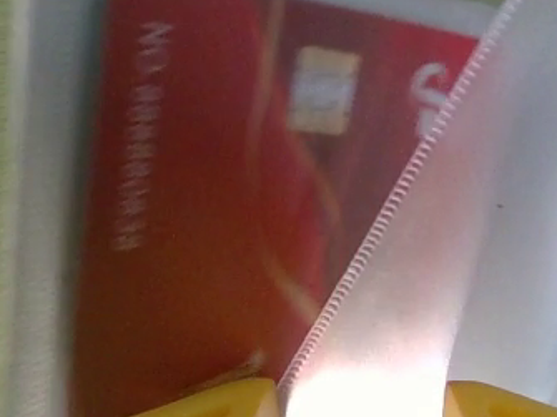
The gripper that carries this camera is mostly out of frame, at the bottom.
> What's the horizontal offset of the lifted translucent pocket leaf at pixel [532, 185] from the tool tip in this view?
1.2 inches right
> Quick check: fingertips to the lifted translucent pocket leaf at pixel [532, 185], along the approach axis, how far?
1.4 inches
